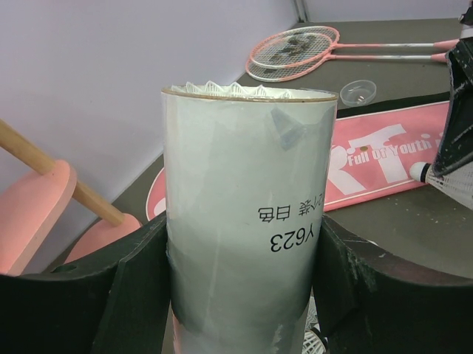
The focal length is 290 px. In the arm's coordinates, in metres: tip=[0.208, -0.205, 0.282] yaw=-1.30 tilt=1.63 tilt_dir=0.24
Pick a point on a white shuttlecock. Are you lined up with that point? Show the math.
White shuttlecock: at (455, 184)
Spot straight below the gripper: (338, 344)
Offset right in the picture ≈ 0.179 m
Offset up in the picture ≈ 0.144 m
Picture right, in the arm's axes = (cos(yaw), sin(yaw)) = (cos(-1.30), sin(-1.30)) = (0.267, -0.964)
Picture up, in the arm's axes = (-sin(yaw), cos(yaw)) = (0.964, 0.267)
Move = offset right × picture right + offset up × picture up = 0.179 × (0.267, -0.964) + 0.144 × (0.964, 0.267) = (0.187, -0.134) m
Goal = tip + move = (0.208, -0.205) + (0.187, -0.134) = (0.395, -0.339) m
Length of the move = √(0.187² + (-0.134)²) = 0.230 m
Lined up (within 0.02 m)? 0.230 ≥ 0.02, so no
